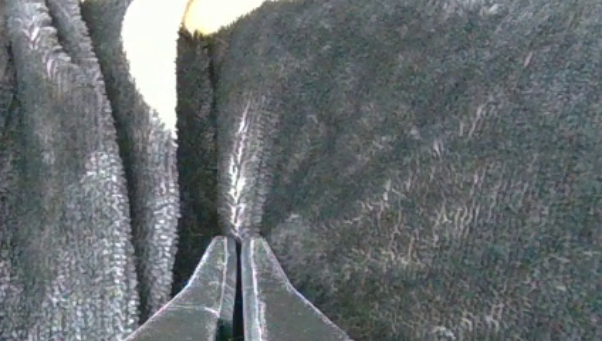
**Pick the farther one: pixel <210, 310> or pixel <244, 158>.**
pixel <244, 158>

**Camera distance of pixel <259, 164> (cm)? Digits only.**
15.9

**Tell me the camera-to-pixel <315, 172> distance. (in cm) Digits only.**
15.8

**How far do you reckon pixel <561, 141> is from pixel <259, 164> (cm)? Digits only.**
7.3

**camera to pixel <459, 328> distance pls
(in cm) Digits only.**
14.4

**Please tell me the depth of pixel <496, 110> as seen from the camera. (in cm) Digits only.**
15.9

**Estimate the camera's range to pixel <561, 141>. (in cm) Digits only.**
15.3

